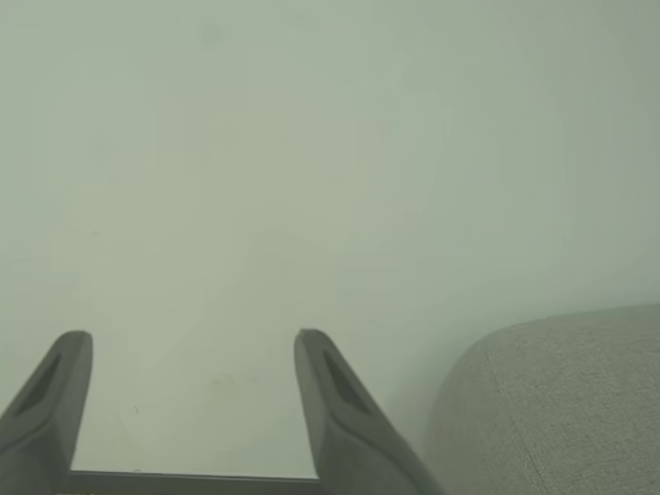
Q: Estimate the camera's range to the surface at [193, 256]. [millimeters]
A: 544 mm
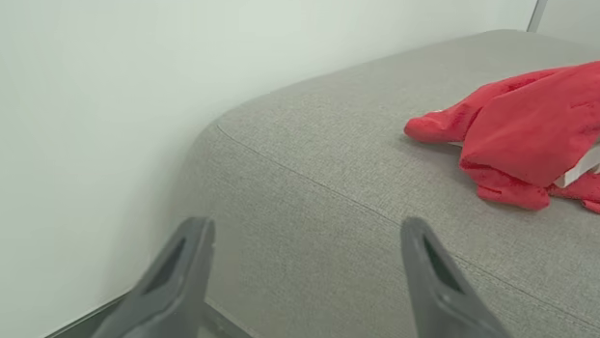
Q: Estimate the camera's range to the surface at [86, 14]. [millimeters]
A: 455 mm
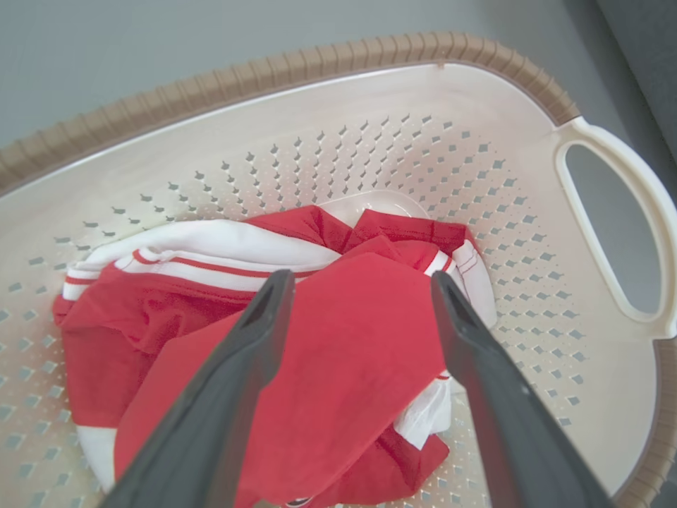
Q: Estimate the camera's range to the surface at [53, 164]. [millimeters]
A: 125 mm
